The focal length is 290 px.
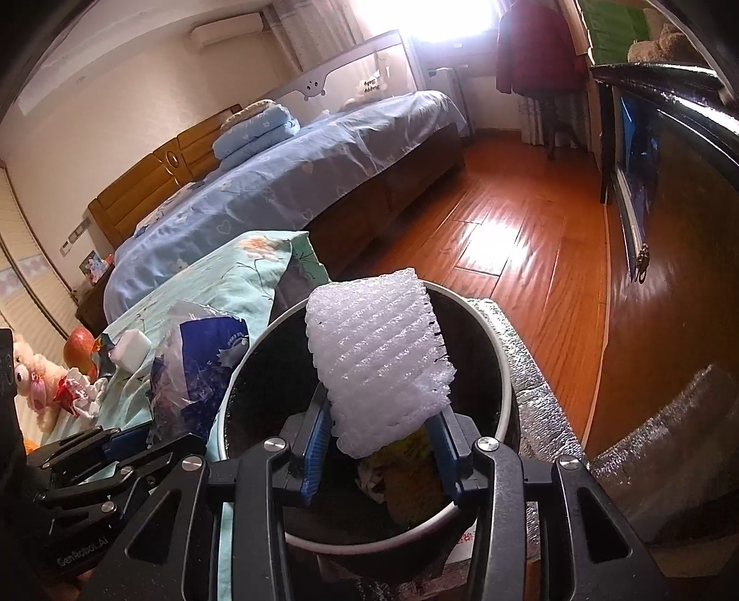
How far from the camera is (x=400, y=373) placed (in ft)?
0.315

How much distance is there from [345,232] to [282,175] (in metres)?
0.316

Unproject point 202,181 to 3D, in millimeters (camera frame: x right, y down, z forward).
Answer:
(-1336, -1041, 1714)

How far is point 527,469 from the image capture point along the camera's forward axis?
66mm

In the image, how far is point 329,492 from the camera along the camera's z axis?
0.699ft

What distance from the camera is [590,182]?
41.96 inches

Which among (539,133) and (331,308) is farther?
(539,133)

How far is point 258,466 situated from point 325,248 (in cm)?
87.9

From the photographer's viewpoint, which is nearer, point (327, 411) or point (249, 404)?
point (327, 411)

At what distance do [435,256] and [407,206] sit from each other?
34.1 centimetres

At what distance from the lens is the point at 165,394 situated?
0.118 metres

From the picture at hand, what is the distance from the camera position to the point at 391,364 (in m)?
0.098

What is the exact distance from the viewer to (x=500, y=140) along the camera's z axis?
1.757 metres

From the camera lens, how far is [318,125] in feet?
4.639

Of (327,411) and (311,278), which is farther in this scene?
(311,278)

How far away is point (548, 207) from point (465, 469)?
1302 millimetres

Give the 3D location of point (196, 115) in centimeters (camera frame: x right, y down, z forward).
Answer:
(-173.6, -194.7, 181.5)
